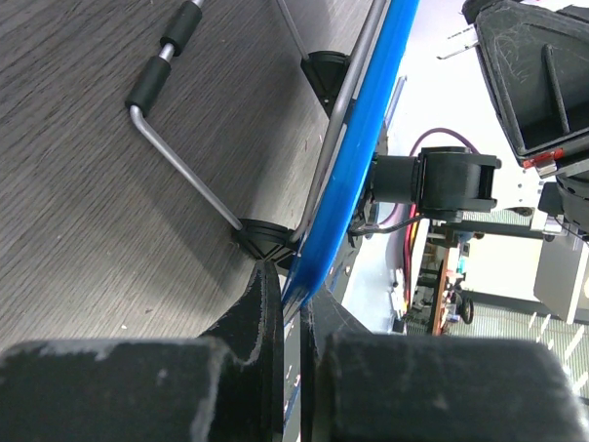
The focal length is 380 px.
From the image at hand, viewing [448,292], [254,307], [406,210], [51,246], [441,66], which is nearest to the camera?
[254,307]

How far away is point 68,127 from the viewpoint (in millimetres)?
141

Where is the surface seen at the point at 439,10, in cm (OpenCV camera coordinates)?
(23.1, -33.6, 60.5)

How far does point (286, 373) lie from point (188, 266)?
0.601ft

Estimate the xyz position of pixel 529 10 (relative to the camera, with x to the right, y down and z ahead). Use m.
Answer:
(0.100, -0.090, 0.161)

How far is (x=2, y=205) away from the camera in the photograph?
12.3 centimetres

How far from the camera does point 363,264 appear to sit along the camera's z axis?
0.559 metres

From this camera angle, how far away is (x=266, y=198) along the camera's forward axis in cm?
28.2

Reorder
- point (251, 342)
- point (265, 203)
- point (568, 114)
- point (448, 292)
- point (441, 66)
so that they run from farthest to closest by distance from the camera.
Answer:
point (448, 292)
point (441, 66)
point (265, 203)
point (568, 114)
point (251, 342)

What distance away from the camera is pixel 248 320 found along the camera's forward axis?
0.089m

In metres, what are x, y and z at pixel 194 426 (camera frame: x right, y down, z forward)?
(-0.008, 0.016, 0.030)

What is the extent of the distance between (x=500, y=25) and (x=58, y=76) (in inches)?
7.06

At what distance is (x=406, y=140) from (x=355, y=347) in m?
0.806

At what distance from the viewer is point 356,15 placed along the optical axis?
1.377ft

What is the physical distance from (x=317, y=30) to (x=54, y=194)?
26.9 centimetres

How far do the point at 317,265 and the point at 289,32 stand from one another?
24.0 centimetres

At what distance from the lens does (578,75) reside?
18.0cm

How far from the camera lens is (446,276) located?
3126 millimetres

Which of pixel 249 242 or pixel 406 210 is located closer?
pixel 249 242

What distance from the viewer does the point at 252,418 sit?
57 mm

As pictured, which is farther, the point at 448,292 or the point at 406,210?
the point at 448,292

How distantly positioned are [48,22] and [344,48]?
32.3cm

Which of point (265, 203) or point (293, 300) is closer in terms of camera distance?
point (293, 300)
